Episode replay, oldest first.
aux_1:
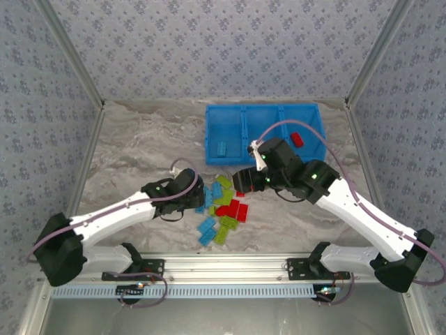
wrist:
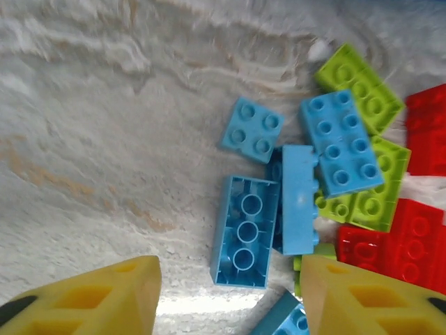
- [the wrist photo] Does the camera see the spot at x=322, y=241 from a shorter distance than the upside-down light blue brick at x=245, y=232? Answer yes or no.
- No.
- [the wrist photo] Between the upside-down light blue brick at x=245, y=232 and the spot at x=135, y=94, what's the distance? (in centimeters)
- About 11.0 centimeters.
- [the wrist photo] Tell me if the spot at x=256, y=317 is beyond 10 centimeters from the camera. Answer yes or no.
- Yes.
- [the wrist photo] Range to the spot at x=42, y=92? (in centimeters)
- About 16.2 centimeters.
